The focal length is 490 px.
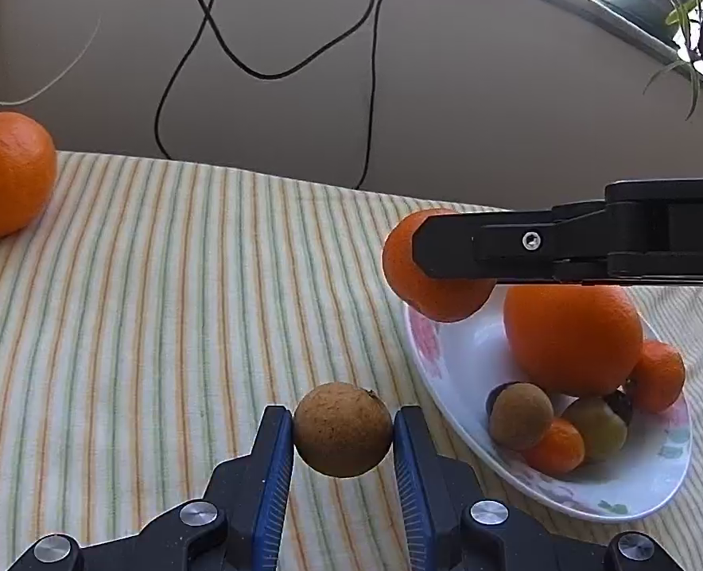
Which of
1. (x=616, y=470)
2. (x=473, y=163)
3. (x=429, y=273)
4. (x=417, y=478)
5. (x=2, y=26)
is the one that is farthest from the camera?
(x=473, y=163)

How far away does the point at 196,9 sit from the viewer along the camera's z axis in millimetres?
368

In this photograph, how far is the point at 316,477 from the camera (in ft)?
0.562

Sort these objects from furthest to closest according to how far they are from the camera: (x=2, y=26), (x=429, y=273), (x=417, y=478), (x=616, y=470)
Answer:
(x=2, y=26)
(x=616, y=470)
(x=429, y=273)
(x=417, y=478)

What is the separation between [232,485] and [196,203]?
201 mm

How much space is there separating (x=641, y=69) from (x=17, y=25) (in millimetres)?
686

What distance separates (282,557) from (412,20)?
44.7 cm

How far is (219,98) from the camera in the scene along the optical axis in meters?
0.435

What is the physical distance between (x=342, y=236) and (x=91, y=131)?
1.036 ft

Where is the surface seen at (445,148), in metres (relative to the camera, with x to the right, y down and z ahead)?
(0.106, -0.155, 0.531)

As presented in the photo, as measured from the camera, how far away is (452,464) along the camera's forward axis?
9.5 cm

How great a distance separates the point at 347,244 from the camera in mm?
276

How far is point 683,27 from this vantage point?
0.384 m

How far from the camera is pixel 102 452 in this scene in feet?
0.494

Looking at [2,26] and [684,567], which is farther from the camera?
[2,26]

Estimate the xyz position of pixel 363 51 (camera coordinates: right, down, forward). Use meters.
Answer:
(0.012, -0.225, 0.433)

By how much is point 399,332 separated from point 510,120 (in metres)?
0.383

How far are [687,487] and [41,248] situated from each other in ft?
1.206

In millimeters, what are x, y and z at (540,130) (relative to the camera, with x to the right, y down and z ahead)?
(224, -184, 530)

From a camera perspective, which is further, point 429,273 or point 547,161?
point 547,161

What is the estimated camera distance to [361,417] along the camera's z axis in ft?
0.369

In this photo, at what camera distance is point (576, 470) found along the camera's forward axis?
190 millimetres

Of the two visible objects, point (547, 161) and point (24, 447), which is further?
point (547, 161)
